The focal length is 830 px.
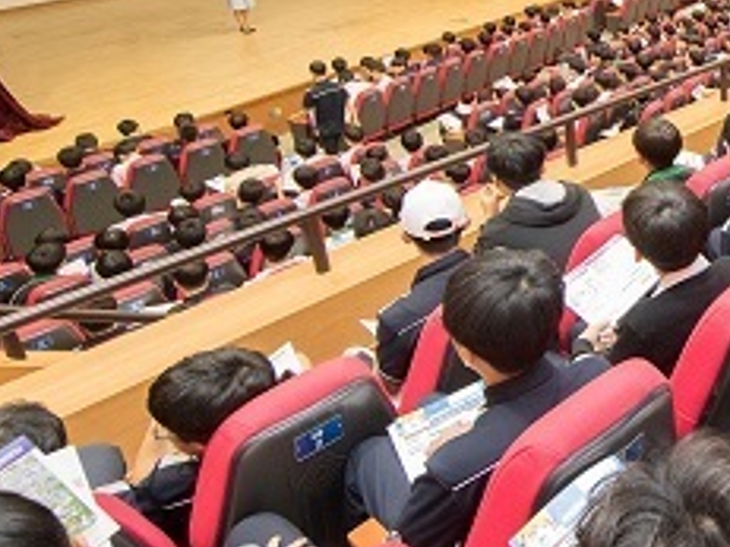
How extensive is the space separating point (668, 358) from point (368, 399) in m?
0.84

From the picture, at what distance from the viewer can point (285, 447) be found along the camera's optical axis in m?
1.89

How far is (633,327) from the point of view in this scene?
84.9 inches

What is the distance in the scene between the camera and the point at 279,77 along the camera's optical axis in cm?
1008

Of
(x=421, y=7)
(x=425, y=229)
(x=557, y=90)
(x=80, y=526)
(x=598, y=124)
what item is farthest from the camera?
(x=421, y=7)

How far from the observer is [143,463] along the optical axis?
2.60 meters

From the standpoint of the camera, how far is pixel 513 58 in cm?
1012

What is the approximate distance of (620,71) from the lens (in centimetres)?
758

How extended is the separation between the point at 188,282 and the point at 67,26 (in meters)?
9.10

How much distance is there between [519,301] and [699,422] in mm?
517

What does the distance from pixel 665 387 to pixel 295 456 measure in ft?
2.70

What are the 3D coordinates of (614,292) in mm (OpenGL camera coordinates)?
(717, -58, -2297)

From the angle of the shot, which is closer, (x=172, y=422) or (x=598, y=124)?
(x=172, y=422)

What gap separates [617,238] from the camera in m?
2.43

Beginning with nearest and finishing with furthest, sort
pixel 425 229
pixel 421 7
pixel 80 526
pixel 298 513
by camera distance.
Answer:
pixel 80 526 < pixel 298 513 < pixel 425 229 < pixel 421 7

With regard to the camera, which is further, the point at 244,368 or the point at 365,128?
the point at 365,128

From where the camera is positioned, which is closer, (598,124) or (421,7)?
(598,124)

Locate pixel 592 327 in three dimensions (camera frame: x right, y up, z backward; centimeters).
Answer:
(66, -16, -235)

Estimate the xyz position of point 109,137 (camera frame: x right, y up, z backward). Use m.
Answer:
(-2.29, 1.36, -9.05)

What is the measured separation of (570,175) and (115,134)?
5.87 m

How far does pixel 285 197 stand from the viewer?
665 centimetres

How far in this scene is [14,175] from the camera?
6822mm

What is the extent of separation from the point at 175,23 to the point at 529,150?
10324mm
